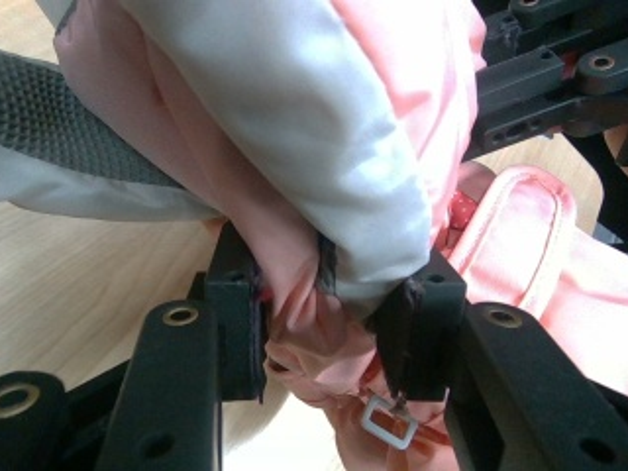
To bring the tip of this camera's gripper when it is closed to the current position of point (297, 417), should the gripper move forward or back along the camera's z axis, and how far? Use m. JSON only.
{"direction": "forward", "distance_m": 0.098}

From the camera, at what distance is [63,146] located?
3.37 inches

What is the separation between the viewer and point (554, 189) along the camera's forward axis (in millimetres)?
107

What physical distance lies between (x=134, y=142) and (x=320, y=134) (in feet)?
0.16

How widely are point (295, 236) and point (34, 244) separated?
5.94 inches

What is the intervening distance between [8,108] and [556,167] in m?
0.42

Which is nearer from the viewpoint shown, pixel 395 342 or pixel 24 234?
pixel 395 342

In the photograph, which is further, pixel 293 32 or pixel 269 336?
pixel 269 336

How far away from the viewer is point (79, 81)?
0.09 m

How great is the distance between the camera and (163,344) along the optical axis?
65 millimetres

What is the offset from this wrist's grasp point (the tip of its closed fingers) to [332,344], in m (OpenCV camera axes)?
(0.004, 0.018, -0.018)

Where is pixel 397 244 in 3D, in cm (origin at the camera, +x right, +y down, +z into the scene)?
(1.5, 0.2, 7.7)

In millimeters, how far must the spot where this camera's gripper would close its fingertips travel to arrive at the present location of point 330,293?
26

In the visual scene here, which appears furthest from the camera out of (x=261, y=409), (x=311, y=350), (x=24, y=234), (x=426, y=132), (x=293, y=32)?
(x=261, y=409)

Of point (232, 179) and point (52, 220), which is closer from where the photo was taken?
point (232, 179)

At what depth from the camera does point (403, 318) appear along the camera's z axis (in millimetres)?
81

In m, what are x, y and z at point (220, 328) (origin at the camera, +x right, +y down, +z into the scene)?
(-0.018, 0.018, 0.080)

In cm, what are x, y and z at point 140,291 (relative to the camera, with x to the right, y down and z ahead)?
(-8.2, 2.6, 19.3)

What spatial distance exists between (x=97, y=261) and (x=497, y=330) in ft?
0.57

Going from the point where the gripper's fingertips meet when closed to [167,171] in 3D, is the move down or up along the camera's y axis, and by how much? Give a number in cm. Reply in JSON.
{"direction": "up", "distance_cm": 2.1}

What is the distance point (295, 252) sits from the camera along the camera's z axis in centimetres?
8.6

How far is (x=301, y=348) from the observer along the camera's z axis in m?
0.10

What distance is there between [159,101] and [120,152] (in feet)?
0.06

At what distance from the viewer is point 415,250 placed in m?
0.08

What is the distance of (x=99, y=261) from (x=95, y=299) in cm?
1.7

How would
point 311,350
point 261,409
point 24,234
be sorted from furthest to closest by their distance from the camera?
1. point 261,409
2. point 24,234
3. point 311,350

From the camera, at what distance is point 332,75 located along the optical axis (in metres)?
0.06
